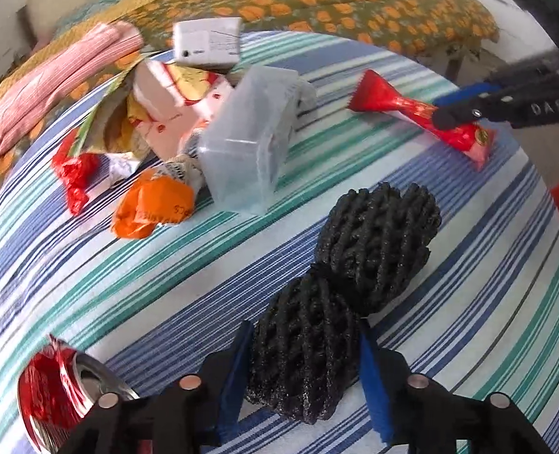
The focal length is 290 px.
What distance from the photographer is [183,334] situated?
141 millimetres

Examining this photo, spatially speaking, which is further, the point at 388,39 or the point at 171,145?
the point at 388,39

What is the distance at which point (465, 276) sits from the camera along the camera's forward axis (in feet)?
0.460

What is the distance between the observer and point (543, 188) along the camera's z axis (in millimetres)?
172

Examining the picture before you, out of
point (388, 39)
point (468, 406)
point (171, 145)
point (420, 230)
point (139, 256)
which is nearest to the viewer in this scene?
point (468, 406)

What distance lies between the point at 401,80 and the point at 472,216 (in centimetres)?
18.4

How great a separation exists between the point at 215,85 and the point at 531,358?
0.900 feet

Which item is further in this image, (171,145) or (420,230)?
(171,145)

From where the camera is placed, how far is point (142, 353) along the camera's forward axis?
0.136 m

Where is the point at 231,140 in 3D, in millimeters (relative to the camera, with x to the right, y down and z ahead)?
(-23, -42, 132)

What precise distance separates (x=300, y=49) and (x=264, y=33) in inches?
3.90

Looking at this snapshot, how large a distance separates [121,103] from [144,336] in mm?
155

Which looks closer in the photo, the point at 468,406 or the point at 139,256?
the point at 468,406

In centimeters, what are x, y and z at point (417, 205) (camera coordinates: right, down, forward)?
(6.5, -1.1, 12.2)

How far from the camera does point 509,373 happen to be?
0.342 ft

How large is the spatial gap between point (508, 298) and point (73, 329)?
286mm

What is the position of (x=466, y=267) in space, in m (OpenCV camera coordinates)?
(0.113, 0.022, 0.143)

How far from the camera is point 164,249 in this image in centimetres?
17.1

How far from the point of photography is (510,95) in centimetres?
11.3

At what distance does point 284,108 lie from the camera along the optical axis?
16.3cm

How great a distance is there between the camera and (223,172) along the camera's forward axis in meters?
0.143

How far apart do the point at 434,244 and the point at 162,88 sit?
0.208 m

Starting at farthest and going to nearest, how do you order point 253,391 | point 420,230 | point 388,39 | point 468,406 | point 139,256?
point 388,39 > point 139,256 > point 420,230 > point 253,391 > point 468,406
